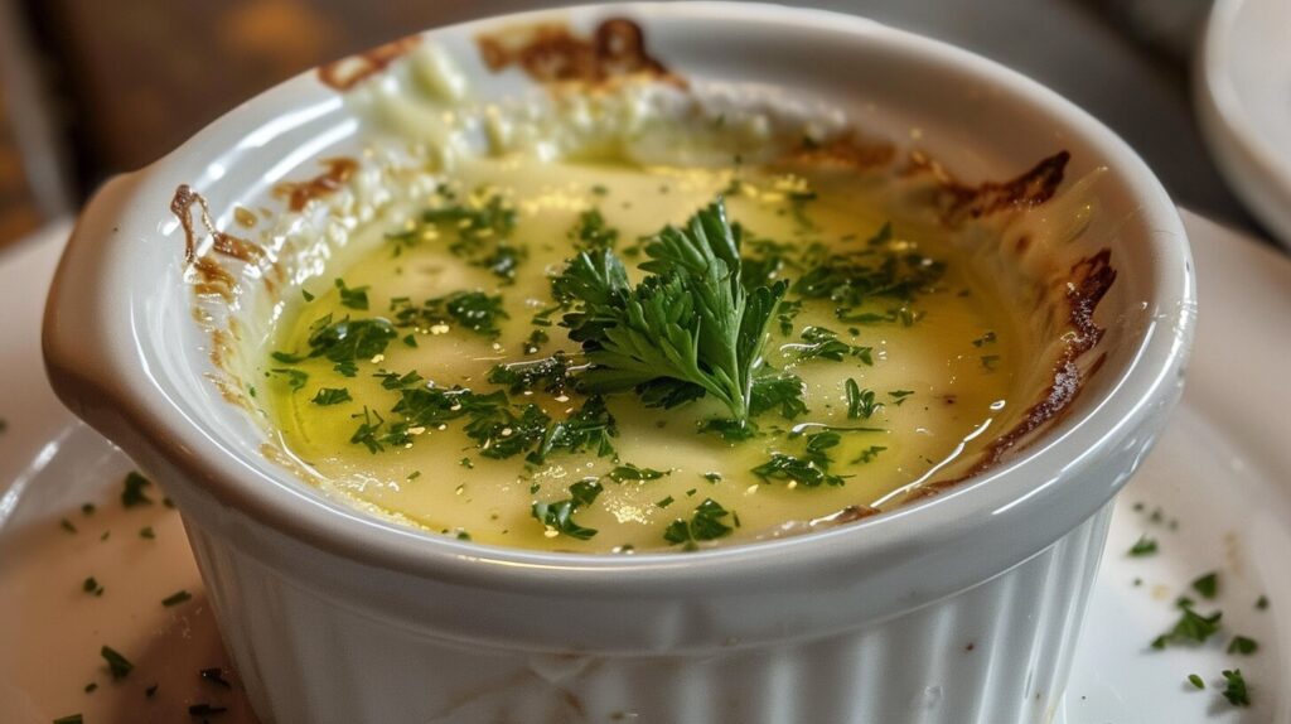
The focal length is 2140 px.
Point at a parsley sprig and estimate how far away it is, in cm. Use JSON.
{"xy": [673, 318], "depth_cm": 18.0}
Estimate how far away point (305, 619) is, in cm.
16.6
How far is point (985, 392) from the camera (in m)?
0.188
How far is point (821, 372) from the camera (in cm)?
19.2
